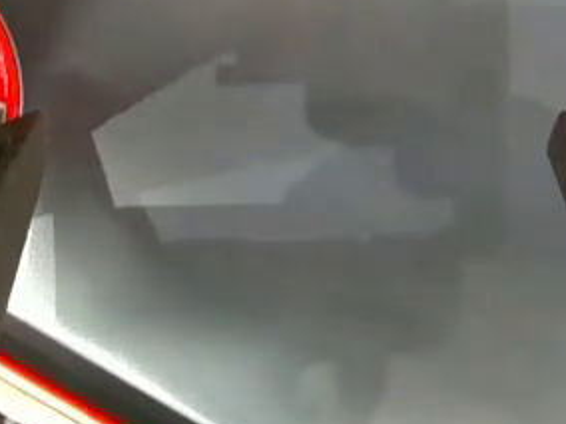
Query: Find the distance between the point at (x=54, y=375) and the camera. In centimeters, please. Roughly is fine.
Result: 14 cm
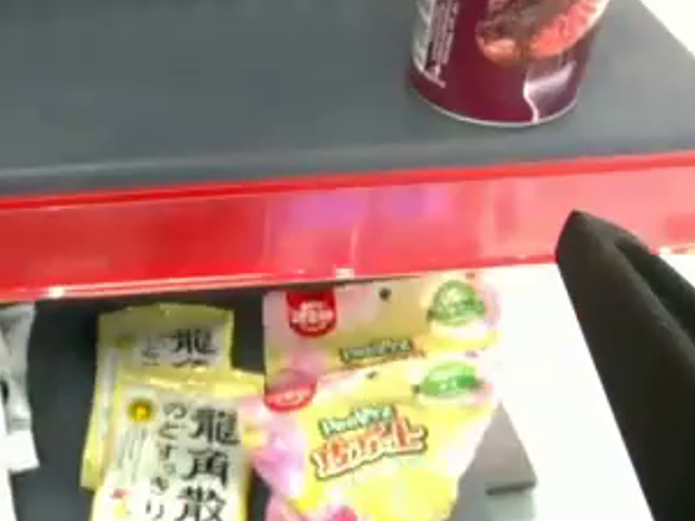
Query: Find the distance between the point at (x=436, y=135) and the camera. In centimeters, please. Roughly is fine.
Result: 30 cm
